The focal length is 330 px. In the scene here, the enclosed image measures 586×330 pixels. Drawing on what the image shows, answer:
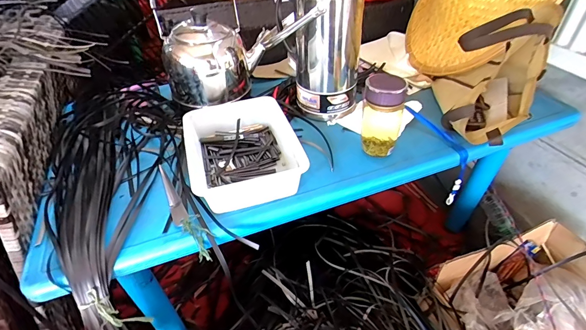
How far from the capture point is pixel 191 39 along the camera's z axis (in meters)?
0.793

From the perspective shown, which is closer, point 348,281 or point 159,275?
point 348,281

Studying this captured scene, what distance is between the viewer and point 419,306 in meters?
0.869

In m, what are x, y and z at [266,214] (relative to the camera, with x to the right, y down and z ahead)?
(-0.049, 0.089, 0.603)

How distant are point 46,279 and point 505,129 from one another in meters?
0.867

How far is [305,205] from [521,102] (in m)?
0.543

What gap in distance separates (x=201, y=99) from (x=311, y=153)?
1.094 feet

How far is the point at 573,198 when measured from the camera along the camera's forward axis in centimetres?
93.6

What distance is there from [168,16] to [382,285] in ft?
3.492

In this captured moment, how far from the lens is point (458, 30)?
859 mm

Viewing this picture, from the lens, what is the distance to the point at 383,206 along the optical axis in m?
1.242

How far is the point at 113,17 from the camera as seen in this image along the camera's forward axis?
4.782 ft

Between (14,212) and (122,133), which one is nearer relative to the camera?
(14,212)

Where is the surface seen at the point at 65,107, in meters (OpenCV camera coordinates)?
(-0.624, -0.157, 0.911)

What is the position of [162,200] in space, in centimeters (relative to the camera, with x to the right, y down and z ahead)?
(-24.8, 6.7, 63.2)

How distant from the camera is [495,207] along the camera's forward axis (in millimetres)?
1099

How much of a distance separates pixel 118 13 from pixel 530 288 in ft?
5.838

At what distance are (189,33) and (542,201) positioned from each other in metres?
1.144

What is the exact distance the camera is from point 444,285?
887mm

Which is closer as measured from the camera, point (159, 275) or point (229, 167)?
point (229, 167)

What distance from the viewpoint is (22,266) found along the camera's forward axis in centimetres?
55.1

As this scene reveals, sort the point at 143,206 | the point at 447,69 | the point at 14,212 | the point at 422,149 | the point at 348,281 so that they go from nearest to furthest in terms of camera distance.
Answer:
1. the point at 14,212
2. the point at 143,206
3. the point at 422,149
4. the point at 447,69
5. the point at 348,281

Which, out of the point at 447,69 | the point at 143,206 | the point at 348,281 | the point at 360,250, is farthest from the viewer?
the point at 360,250
